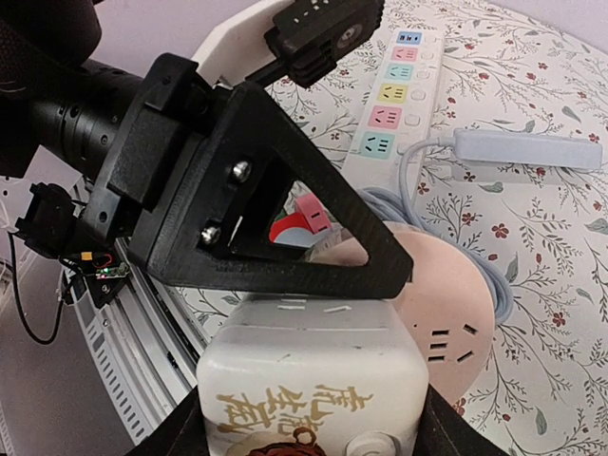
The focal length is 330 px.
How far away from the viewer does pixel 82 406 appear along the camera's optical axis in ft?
1.057

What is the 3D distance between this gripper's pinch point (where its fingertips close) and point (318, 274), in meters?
0.039

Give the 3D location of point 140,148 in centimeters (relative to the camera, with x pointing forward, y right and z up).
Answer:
(8.8, -5.0, 2.4)

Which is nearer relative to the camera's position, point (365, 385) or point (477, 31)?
point (365, 385)

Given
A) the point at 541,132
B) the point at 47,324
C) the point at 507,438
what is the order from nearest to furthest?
the point at 507,438, the point at 541,132, the point at 47,324

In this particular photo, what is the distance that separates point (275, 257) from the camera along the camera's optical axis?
0.507 ft

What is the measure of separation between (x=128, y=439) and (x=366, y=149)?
43.1 centimetres

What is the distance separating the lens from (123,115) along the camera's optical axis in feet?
0.362

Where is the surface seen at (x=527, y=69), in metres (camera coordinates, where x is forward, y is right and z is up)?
(0.350, 0.317, 0.224)

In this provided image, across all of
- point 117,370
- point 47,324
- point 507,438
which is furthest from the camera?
point 47,324

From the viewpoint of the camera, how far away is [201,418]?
72 millimetres

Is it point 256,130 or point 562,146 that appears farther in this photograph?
point 562,146

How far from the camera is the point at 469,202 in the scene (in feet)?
0.987

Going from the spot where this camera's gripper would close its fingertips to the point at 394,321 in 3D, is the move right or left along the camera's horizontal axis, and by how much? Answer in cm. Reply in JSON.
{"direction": "right", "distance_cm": 2.4}

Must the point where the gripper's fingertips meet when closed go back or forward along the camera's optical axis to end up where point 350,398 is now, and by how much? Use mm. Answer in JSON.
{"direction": "back", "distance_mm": 28}

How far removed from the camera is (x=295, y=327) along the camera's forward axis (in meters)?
0.081

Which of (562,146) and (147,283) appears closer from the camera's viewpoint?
(562,146)

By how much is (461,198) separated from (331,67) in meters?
0.222

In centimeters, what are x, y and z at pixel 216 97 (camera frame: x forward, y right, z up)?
(10.7, -3.2, 4.6)

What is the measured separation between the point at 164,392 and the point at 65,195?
0.283 m

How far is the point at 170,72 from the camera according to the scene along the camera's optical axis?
8.4 centimetres

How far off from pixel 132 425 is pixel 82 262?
0.756 feet

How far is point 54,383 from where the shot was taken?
0.350 meters

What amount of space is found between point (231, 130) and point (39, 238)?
1.244ft

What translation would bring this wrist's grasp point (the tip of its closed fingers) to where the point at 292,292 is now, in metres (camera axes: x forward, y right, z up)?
(0.007, -0.005, 0.032)

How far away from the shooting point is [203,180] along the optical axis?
0.290 feet

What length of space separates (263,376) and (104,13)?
24.14 inches
